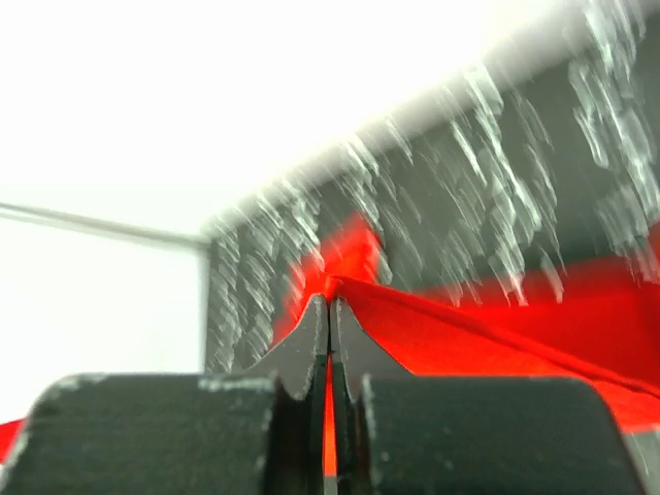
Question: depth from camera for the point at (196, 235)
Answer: 38.3 inches

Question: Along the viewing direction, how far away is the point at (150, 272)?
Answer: 36.2 inches

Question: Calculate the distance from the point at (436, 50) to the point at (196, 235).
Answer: 28.0 inches

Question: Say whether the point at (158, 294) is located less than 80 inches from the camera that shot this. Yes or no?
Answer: yes

